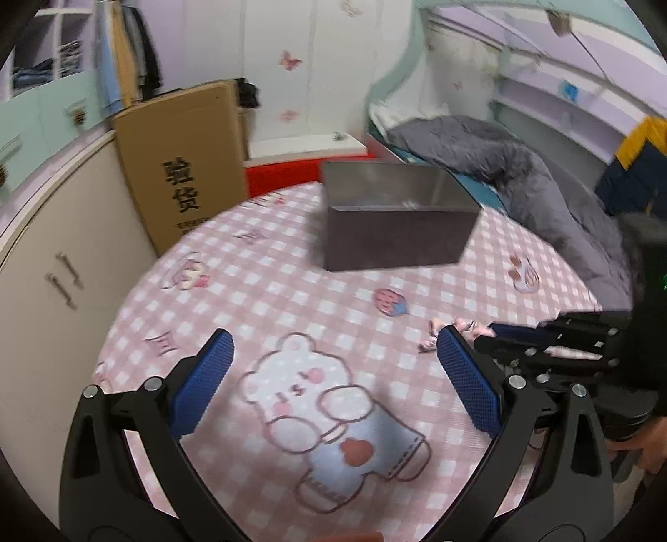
real distance the spot at (551, 184) to the grey duvet @ (520, 175)	16.8 cm
real distance the tall cardboard box @ (183, 175) to the red storage box @ (283, 175)	58.3 cm
real distance the spot at (425, 53) to the spot at (180, 213)	173.7 cm
real distance the spot at (242, 395) to the spot at (194, 317)	8.1 cm
real distance the spot at (513, 177) to the spot at (480, 390)	117.1 cm
